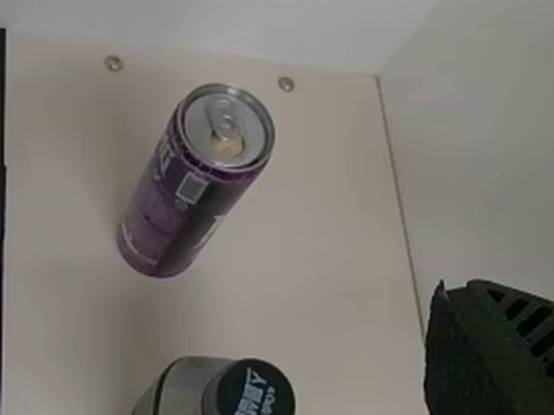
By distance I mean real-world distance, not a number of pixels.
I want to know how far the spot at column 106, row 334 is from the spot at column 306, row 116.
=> 9.8 inches
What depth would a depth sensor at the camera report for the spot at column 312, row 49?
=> 25.7 inches
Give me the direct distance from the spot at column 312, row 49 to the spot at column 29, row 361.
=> 13.1 inches
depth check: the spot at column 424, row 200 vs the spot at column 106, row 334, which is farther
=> the spot at column 424, row 200
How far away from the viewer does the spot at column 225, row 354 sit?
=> 20.9 inches
